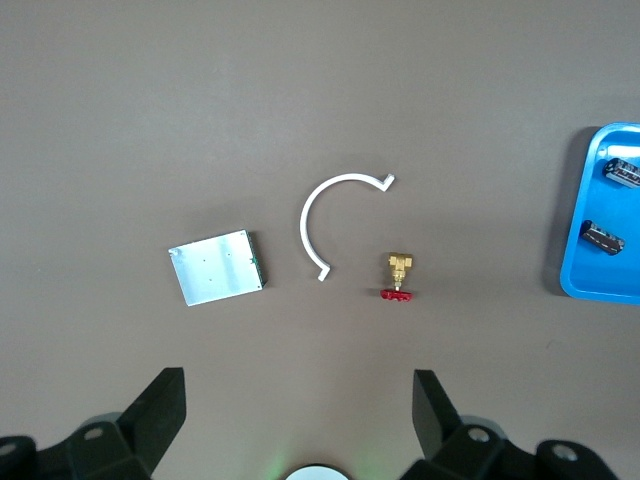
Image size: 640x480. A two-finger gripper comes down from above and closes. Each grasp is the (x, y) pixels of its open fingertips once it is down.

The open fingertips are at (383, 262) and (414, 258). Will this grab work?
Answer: Yes

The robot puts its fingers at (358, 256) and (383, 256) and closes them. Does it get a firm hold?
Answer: No

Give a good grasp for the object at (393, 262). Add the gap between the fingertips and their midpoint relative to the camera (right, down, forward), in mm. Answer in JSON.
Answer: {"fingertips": [[384, 273], [409, 275]], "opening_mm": 40, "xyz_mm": [119, 49, 626]}

